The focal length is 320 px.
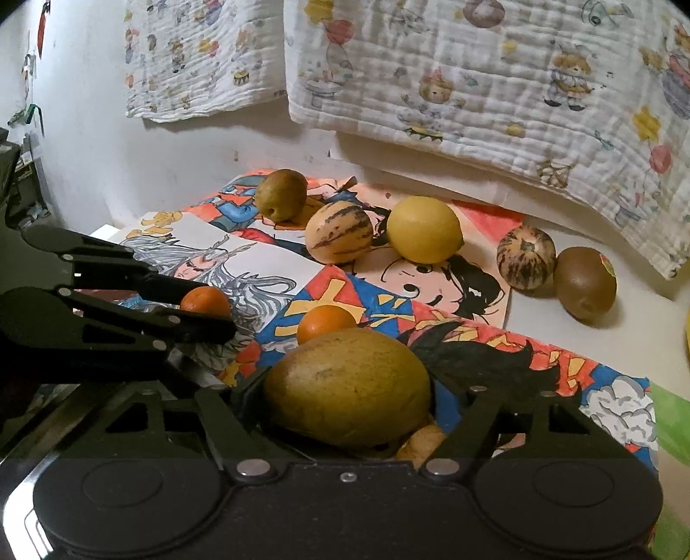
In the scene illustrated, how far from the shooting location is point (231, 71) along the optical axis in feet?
1.06

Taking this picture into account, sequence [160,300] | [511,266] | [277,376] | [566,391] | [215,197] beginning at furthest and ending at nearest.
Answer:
[215,197], [511,266], [160,300], [566,391], [277,376]

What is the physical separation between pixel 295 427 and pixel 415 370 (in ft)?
0.16

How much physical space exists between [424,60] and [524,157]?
4.87 inches

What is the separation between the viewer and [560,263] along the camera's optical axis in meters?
0.21

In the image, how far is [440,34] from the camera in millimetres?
202

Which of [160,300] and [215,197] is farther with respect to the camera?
[215,197]

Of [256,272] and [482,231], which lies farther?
[482,231]

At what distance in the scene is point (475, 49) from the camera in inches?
7.78

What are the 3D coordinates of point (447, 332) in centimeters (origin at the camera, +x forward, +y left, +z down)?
(20.0, -6.3, 2.3)

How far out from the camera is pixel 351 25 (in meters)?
0.21

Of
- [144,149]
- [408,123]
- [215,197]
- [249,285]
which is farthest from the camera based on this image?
[144,149]

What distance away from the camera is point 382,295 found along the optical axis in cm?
22.9

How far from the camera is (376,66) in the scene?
0.24 metres

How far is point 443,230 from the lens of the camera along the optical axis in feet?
0.77

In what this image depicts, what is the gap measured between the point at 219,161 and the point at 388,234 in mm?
374

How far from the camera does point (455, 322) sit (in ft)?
0.68

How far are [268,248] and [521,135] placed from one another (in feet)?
0.81

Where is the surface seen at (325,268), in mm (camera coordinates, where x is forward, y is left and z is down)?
(244, 18, -21)

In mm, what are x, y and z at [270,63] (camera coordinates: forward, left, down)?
(298, 93, -276)

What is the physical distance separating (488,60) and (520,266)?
0.18 metres

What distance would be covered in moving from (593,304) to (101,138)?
3.901 ft

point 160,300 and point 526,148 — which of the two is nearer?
point 160,300
